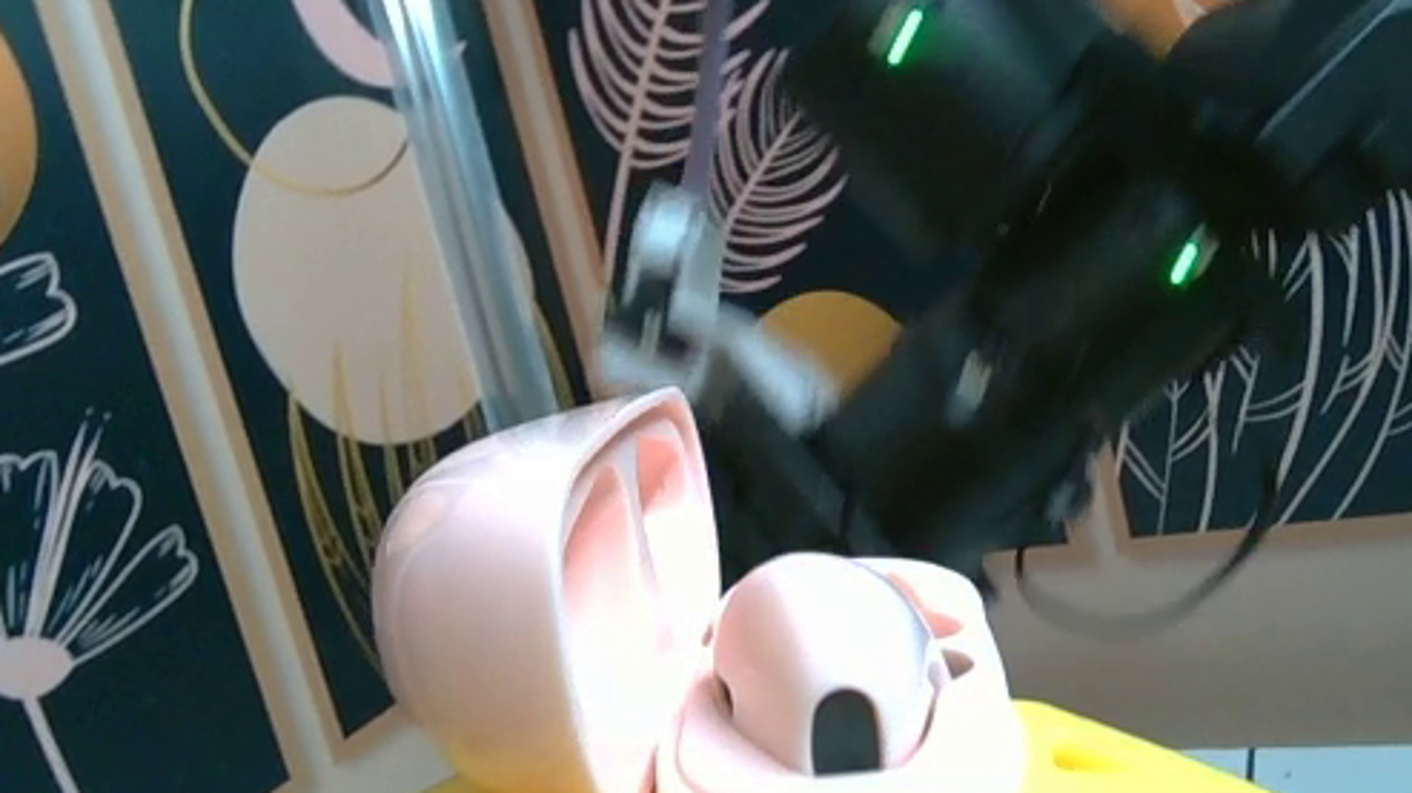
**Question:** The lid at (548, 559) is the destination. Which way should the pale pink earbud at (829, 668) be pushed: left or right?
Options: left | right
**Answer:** left

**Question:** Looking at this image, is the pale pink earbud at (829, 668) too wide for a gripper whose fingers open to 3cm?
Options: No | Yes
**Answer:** No

